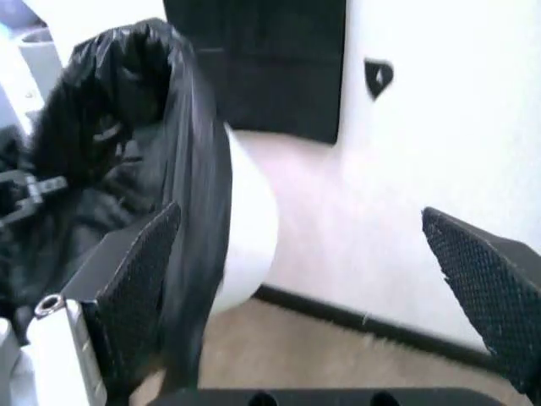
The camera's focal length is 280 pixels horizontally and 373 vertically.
From the camera's viewpoint, the farther of pixel (280, 191) and pixel (210, 339) is pixel (210, 339).
From the look of it, pixel (272, 181) is 61.7 cm from the camera.
From the lens, pixel (96, 28) is about 60.9 cm away.
Looking through the camera, pixel (417, 226) is about 53.8 cm away.
A straight line from pixel (96, 28) to pixel (210, 339) would be 63.1 cm long.
